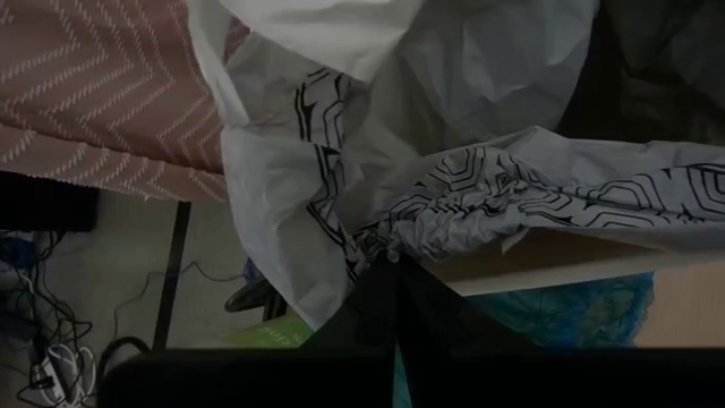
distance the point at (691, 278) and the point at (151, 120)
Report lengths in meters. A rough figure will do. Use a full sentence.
The segment joining the point at (691, 278) and the point at (151, 120) has a length of 1.00 m.
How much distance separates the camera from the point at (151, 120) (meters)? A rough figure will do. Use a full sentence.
The camera sees the point at (151, 120) at a depth of 0.87 m.
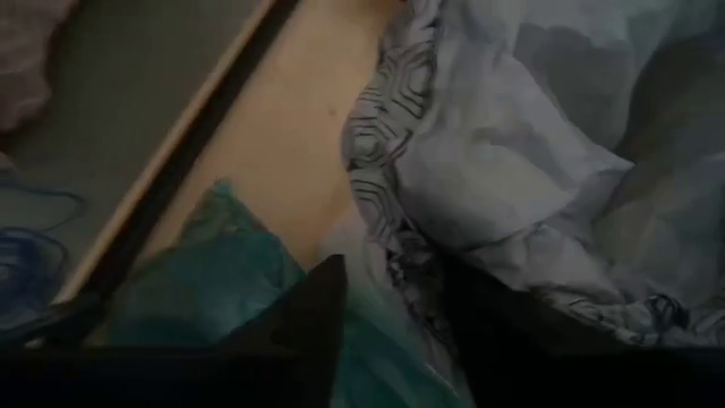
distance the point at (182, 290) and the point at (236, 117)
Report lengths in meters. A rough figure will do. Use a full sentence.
The segment joining the point at (182, 290) and the point at (236, 117) has a length of 0.20 m.
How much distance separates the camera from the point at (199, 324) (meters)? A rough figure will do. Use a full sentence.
The camera sees the point at (199, 324) at a depth of 0.22 m.
